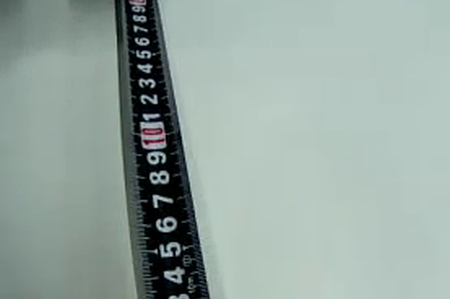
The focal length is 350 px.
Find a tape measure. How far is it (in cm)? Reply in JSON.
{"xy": [166, 247], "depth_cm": 12.8}
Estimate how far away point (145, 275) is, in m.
0.123
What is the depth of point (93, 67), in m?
0.177
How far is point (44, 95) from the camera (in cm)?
17.2
